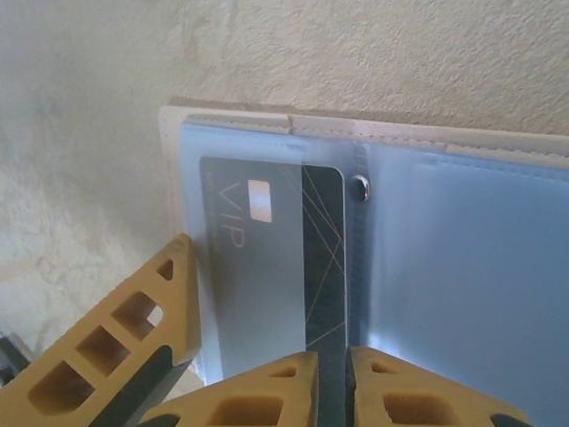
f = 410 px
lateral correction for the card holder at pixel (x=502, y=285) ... right
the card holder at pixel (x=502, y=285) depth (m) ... 0.085
